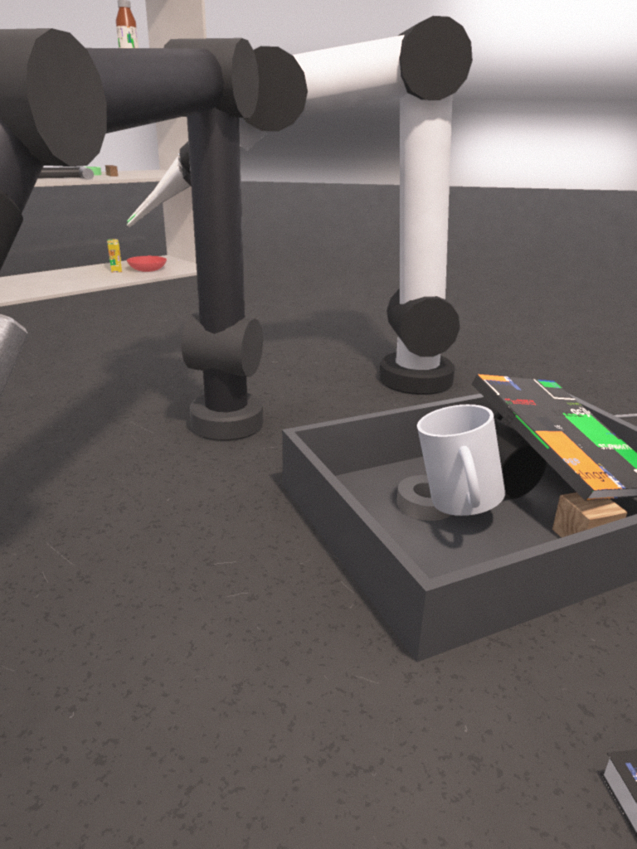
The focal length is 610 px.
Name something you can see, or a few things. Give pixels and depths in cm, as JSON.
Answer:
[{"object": "mug", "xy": [459, 453], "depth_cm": 60.9}]

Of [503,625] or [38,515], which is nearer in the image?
[503,625]

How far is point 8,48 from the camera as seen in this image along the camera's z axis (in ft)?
1.19

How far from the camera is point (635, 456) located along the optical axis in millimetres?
697

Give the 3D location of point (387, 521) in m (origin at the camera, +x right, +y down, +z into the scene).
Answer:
(0.077, 0.107, 0.675)

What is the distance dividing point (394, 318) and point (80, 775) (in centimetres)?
77.1

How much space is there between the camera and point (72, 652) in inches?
19.79

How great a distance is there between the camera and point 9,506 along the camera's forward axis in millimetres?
690

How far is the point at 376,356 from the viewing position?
117.1 cm

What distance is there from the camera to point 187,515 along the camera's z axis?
0.68 meters

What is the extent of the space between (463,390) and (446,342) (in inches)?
3.76

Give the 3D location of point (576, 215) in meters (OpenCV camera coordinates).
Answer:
(1.362, -1.107, 3.227)

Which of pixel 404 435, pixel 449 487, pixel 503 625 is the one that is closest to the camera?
pixel 503 625

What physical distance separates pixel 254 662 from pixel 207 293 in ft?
1.53

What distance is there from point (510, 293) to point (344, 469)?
1.09 metres

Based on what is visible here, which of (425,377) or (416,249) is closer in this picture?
(416,249)

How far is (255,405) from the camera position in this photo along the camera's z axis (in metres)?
0.87

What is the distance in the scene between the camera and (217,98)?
2.164 feet
